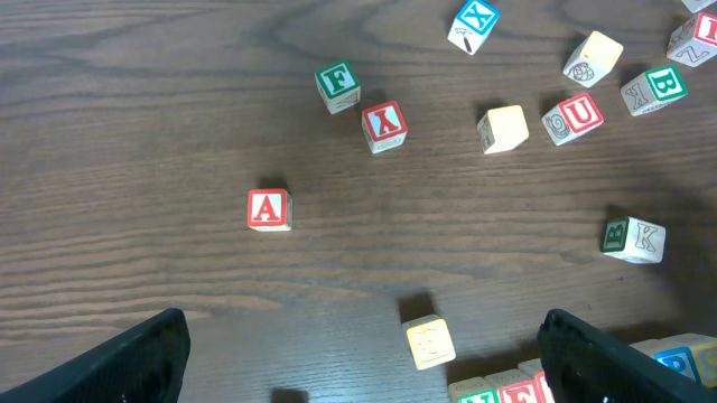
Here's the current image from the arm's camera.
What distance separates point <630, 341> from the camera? Around 30.2 cm
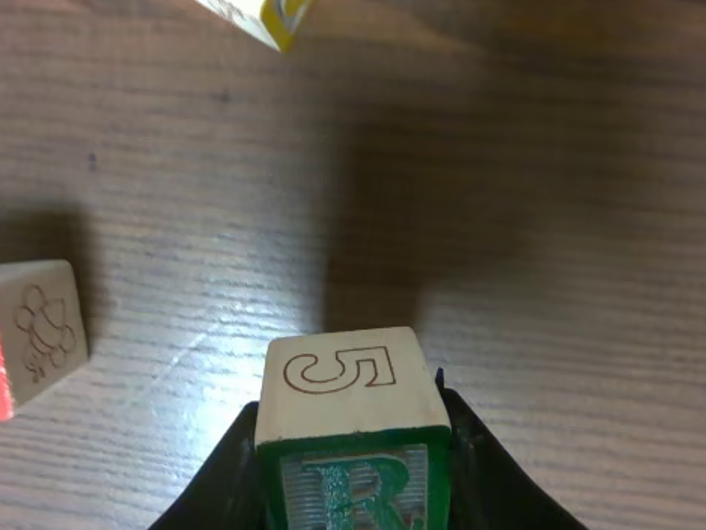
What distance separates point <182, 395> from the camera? Around 13.3 cm
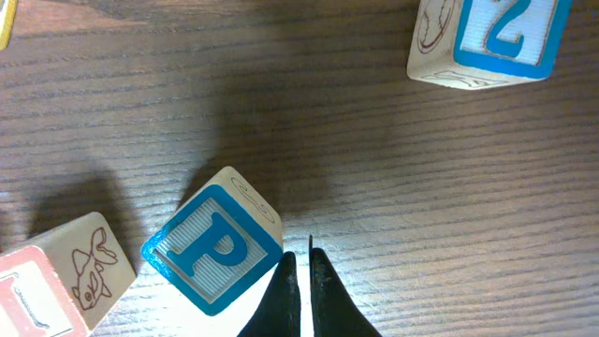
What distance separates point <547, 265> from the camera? Around 12.6 cm
